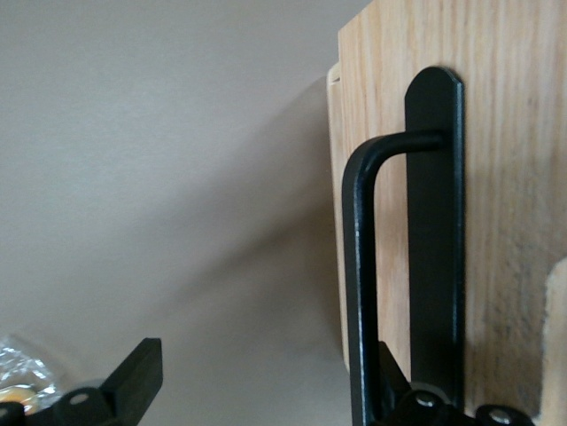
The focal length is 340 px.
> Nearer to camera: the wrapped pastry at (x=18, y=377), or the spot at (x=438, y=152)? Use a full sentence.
Of the spot at (x=438, y=152) and the wrapped pastry at (x=18, y=377), the one nearer the lens is the spot at (x=438, y=152).
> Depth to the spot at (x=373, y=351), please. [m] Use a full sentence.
The spot at (x=373, y=351) is at a depth of 0.120 meters.
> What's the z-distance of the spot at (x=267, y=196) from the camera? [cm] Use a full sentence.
From where the picture was taken, the spot at (x=267, y=196) is about 36.1 centimeters away.
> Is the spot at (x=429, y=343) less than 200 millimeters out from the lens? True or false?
true
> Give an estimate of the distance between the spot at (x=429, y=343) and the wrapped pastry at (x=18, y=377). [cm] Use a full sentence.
The spot at (x=429, y=343) and the wrapped pastry at (x=18, y=377) sit about 39.5 centimeters from each other.
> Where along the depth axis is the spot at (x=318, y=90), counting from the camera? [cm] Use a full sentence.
From the viewpoint of this photo, the spot at (x=318, y=90) is 35.3 centimeters away.
